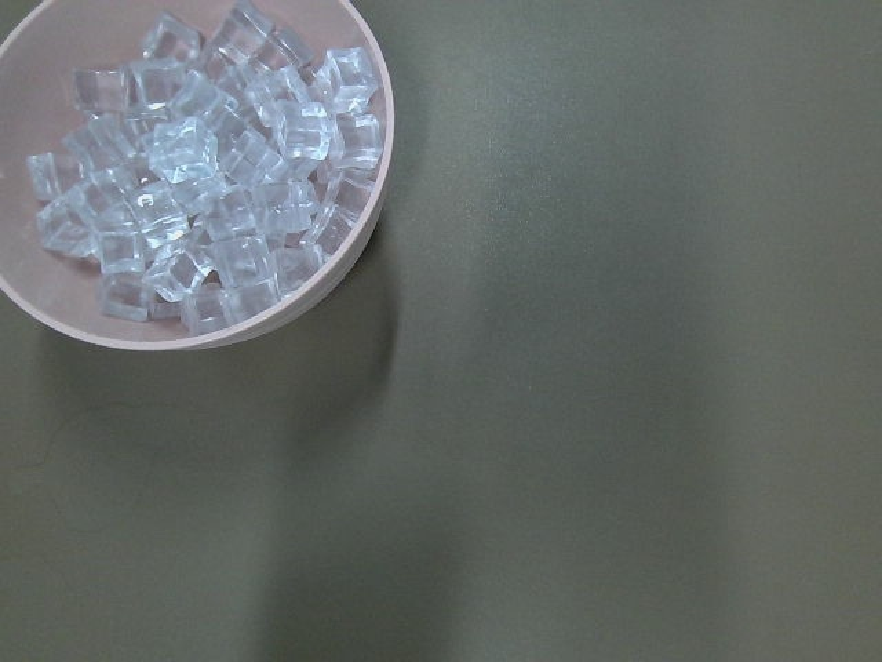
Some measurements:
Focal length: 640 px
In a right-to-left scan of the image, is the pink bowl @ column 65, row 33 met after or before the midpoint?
after
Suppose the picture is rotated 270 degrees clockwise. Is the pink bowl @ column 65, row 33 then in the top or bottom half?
bottom
